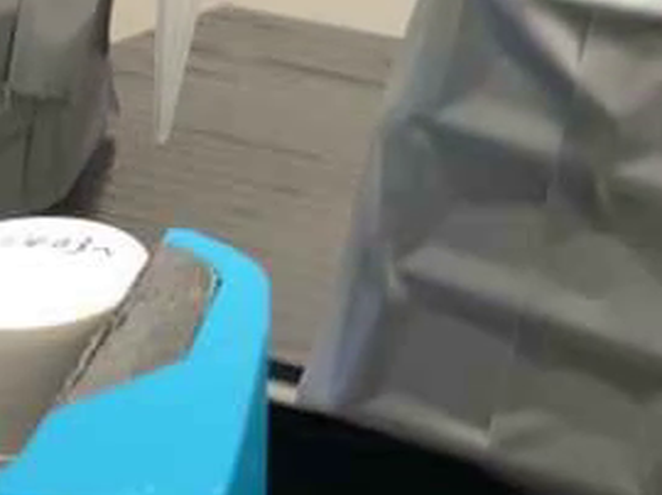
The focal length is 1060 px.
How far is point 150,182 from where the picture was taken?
40.4cm

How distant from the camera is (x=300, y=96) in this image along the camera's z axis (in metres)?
0.57

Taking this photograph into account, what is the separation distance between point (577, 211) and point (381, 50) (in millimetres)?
521

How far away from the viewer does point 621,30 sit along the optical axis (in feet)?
0.68

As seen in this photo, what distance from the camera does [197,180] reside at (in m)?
0.41

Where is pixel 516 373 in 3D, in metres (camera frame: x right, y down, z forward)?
(0.041, 0.028, 0.241)

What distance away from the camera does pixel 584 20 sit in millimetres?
209

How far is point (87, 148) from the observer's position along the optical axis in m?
0.37

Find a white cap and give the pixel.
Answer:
(28, 280)

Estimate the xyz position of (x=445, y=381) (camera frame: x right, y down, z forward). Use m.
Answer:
(0.026, 0.030, 0.246)

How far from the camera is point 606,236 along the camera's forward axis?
0.733 feet

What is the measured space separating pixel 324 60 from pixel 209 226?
12.53 inches

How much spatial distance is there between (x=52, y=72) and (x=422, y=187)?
0.476 feet

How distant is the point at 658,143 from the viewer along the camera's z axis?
0.21 m
